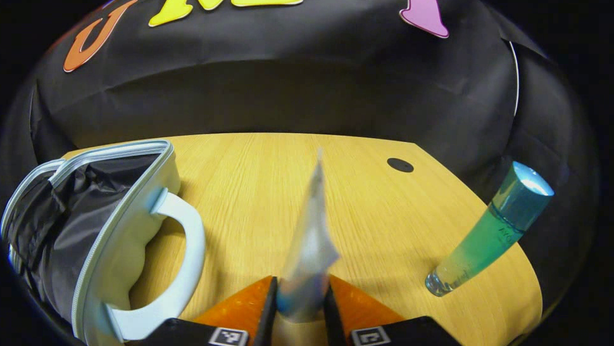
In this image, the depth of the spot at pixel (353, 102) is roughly 39.9 cm.
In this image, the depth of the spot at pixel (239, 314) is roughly 7.3 cm.
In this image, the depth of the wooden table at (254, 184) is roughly 25.6 cm.
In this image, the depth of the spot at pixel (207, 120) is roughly 38.6 cm.
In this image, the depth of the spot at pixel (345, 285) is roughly 11.2 cm.
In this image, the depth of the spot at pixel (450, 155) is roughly 48.4 cm.
